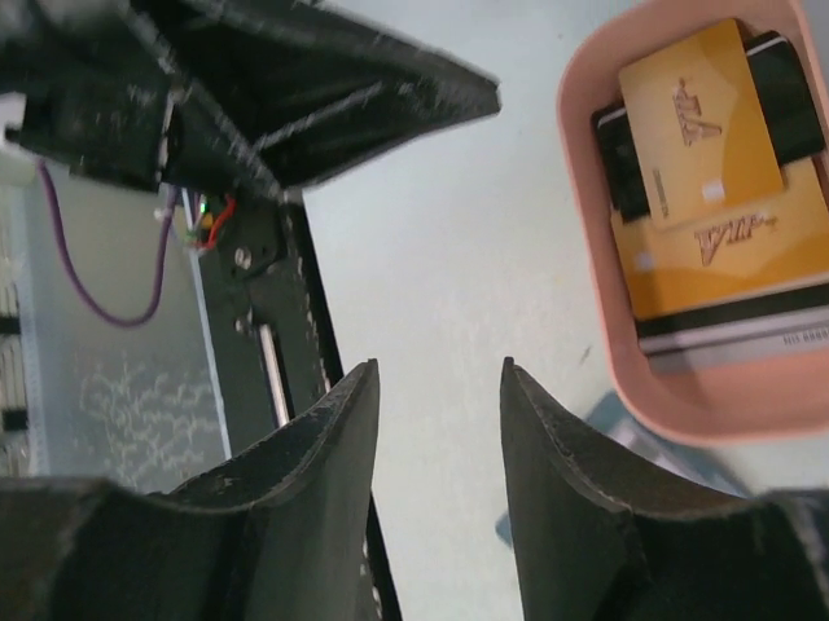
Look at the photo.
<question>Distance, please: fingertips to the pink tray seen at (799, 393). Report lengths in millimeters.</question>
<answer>180mm</answer>
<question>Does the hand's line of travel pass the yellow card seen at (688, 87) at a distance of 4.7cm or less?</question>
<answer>No</answer>
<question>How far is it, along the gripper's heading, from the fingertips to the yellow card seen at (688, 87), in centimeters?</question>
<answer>16cm</answer>
